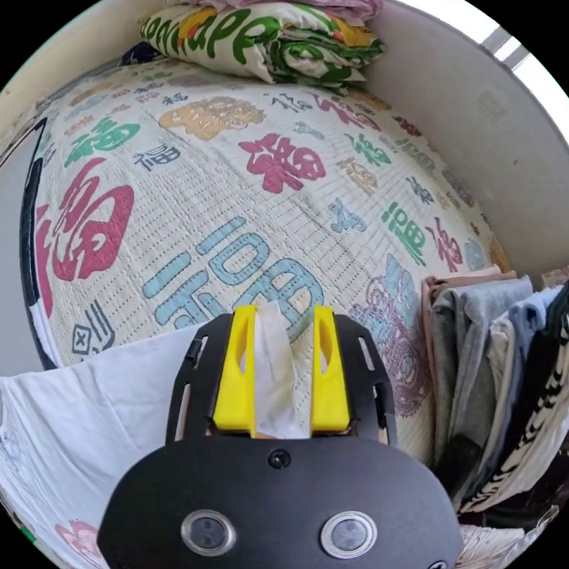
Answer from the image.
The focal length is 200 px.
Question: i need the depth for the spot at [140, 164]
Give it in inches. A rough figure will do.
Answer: 9 in

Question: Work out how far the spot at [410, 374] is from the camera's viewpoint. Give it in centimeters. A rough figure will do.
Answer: 23 cm

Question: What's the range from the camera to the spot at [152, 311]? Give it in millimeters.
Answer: 182 mm

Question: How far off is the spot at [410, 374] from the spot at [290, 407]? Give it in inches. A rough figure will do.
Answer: 7 in

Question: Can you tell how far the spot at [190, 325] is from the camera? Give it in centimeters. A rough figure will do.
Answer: 19 cm

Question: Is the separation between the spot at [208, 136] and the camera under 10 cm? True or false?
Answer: false

